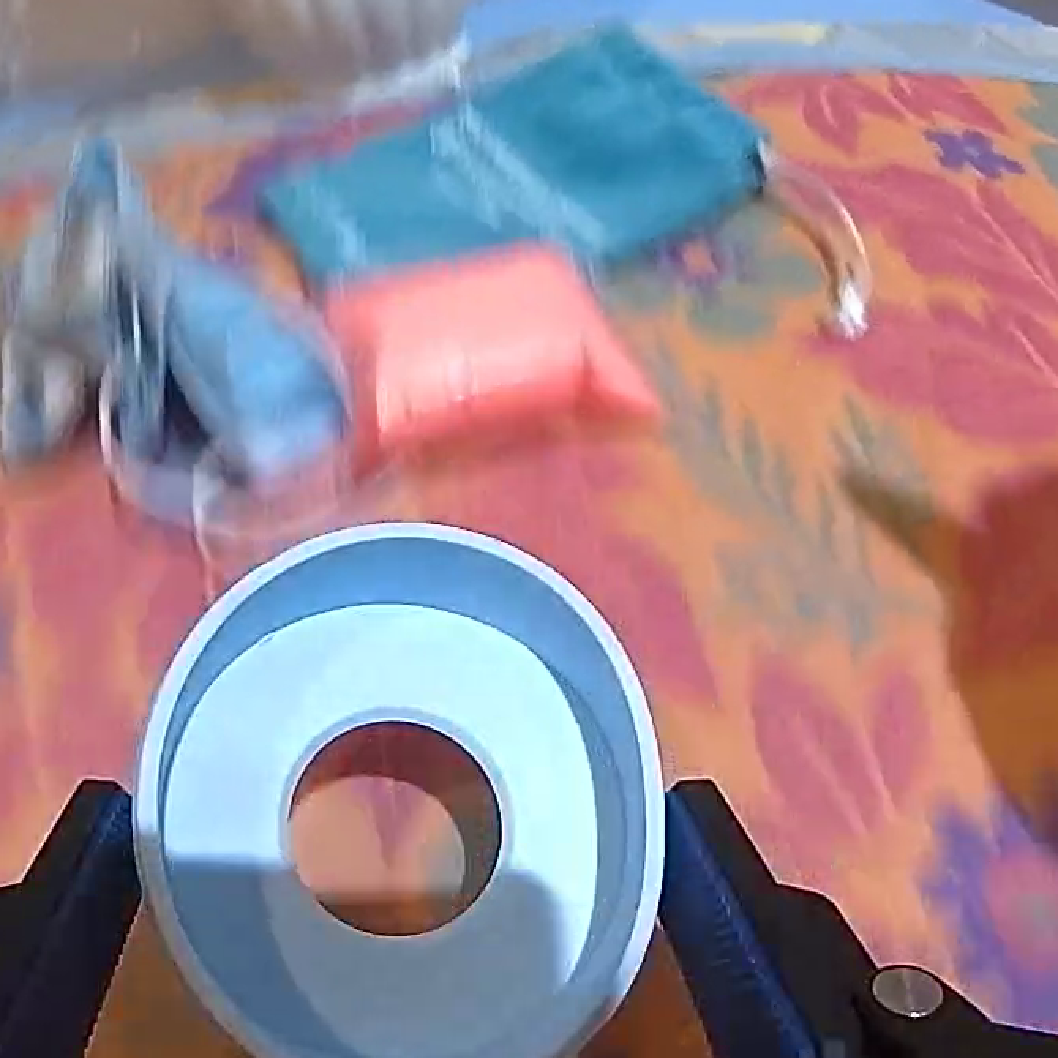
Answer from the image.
Is the pink pouch over 2 cm wide? Write 1 for yes and 0 for no.
Answer: 1
left or right: which way does the teal drawstring bag at <517, 161> go to reach the blue face mask?
Answer: Left
State whether the pink pouch lies to the right or left of the blue face mask as seen in the image.
Answer: Right
To get the teal drawstring bag at <517, 161> to the blue face mask, which way does it have to go in the frame: down or up?
Answer: Down
